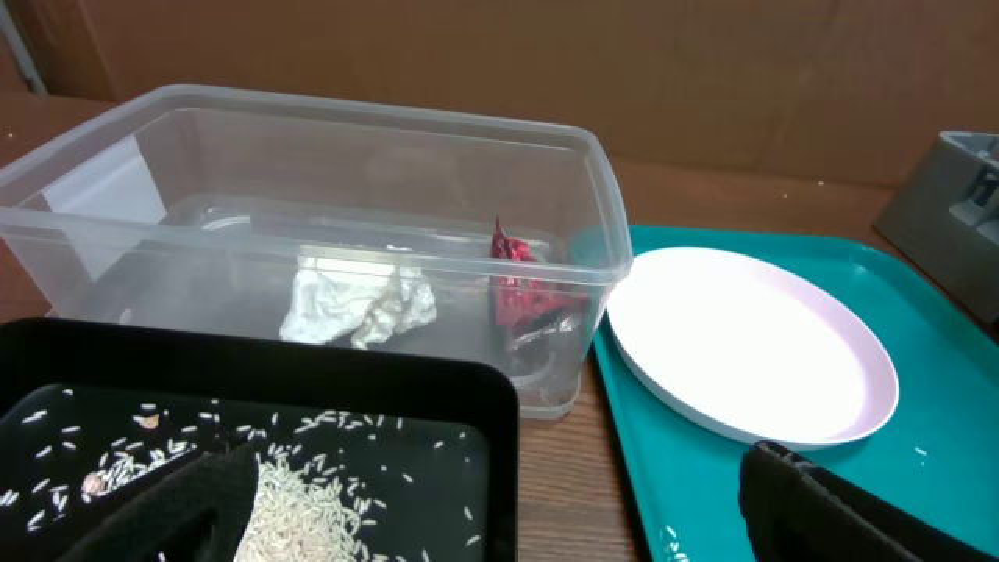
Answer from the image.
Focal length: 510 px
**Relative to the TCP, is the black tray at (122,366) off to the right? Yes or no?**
no

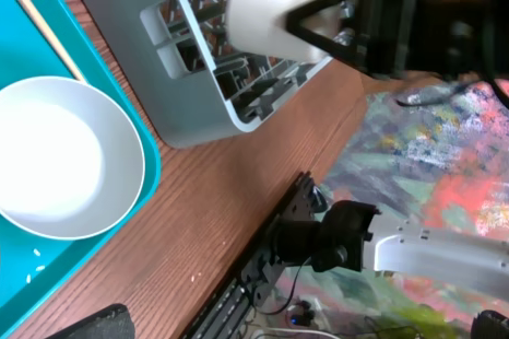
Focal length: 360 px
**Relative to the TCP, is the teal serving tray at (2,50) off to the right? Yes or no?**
no

